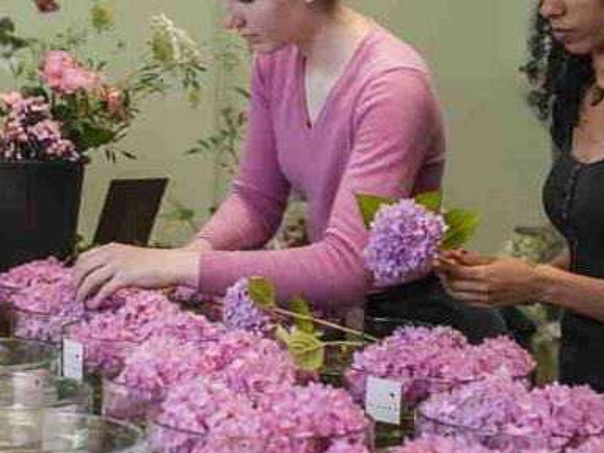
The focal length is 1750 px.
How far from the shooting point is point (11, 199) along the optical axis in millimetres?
2564

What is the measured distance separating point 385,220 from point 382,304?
2.53ft

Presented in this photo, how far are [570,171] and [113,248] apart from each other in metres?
0.67

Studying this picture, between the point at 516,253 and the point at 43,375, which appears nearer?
the point at 43,375

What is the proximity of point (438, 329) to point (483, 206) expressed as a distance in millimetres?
2802

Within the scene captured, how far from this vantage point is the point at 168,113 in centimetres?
423

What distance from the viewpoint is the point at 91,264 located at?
2.22 meters

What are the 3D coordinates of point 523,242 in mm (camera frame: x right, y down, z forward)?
(527, 37, 4188)

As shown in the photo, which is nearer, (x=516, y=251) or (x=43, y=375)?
(x=43, y=375)

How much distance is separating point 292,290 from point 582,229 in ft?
1.35

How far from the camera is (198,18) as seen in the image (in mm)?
4219

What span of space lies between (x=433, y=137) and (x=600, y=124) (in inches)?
10.8

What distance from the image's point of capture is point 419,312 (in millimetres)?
2643

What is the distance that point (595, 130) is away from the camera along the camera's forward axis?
248 cm

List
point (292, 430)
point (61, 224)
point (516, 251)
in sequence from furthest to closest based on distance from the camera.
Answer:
1. point (516, 251)
2. point (61, 224)
3. point (292, 430)

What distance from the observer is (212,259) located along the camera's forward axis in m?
2.40

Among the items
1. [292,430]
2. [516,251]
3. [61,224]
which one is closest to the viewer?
[292,430]

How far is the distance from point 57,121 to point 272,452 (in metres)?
1.29

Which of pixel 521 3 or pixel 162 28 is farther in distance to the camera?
pixel 521 3

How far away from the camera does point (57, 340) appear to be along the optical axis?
2.03 metres

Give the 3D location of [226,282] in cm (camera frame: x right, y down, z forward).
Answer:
(-10, 8, 240)

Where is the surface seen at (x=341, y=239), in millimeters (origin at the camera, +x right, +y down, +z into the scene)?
(56, 18, 2488)

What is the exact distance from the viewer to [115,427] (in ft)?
4.75
